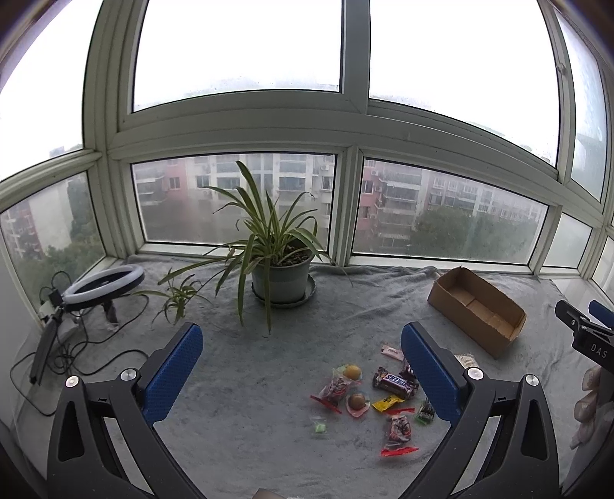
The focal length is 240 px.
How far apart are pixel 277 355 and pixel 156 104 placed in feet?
2.24

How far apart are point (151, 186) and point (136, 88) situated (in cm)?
32.0

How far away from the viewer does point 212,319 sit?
459 millimetres

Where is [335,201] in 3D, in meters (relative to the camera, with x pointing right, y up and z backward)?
(0.084, 0.135, -0.578)

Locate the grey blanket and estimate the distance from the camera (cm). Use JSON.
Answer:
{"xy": [238, 390], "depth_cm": 32.3}

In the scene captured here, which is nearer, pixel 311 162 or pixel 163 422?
pixel 163 422

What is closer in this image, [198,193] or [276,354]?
[276,354]

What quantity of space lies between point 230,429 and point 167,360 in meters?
0.28

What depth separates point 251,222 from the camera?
477 millimetres

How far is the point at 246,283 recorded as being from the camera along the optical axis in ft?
1.87

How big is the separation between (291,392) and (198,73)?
0.72 metres

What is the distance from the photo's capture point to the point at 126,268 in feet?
1.68

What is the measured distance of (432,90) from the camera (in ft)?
1.43

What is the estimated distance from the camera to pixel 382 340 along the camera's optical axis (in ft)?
1.40

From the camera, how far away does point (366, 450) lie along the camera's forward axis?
238mm

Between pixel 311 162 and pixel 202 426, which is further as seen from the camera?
pixel 311 162

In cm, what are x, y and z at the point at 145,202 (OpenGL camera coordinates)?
(-50.7, 17.1, -63.0)

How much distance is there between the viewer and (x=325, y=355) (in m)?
0.40
